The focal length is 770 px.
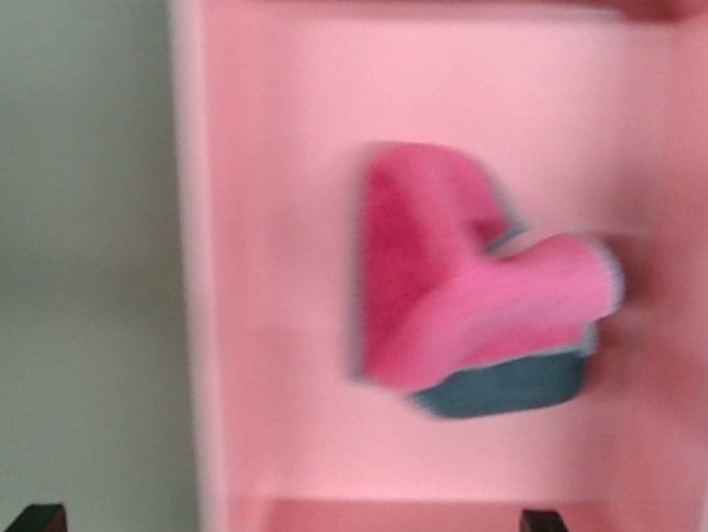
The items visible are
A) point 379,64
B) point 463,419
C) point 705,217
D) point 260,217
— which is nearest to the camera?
point 705,217

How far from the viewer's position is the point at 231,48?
0.365m

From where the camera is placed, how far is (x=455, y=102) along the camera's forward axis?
1.344 ft

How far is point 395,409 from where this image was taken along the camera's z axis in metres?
0.466

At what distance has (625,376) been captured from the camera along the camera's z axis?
45.6 centimetres

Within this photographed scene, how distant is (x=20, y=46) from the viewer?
0.401 m

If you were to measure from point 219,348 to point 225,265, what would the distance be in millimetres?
39

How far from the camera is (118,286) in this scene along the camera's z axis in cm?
44.3

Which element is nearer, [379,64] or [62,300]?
[379,64]

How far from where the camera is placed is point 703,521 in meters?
0.371

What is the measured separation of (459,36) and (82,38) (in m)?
0.198

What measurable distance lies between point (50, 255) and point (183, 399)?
0.115 m

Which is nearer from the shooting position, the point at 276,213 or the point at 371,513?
the point at 276,213

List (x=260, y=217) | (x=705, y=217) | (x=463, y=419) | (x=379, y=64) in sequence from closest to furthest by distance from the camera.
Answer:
1. (x=705, y=217)
2. (x=379, y=64)
3. (x=260, y=217)
4. (x=463, y=419)

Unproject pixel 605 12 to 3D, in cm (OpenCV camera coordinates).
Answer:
(13.1, -13.1, 39.4)

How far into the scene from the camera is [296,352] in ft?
1.490

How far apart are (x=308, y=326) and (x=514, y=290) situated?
127 millimetres

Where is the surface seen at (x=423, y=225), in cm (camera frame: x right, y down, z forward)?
(3.5, -2.1, 39.3)

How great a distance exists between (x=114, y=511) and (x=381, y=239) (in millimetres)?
250

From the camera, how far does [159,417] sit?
46.9 cm

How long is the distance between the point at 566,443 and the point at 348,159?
0.220m

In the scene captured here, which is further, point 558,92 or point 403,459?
point 403,459

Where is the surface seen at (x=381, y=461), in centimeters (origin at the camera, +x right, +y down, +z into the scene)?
(1.7, 12.0, 47.7)
